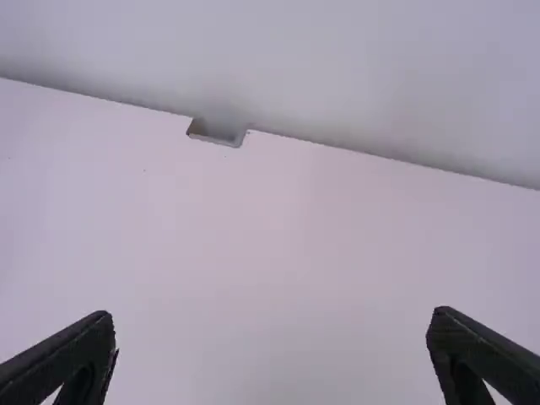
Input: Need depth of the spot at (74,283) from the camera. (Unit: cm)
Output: 27.8cm.
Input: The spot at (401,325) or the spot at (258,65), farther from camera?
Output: The spot at (258,65).
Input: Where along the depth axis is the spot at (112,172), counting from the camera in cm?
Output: 34.3cm.
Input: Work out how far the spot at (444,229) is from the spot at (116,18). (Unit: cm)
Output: 39.1cm.
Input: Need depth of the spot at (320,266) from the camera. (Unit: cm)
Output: 29.4cm.
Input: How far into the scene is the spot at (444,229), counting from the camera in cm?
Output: 31.8cm.
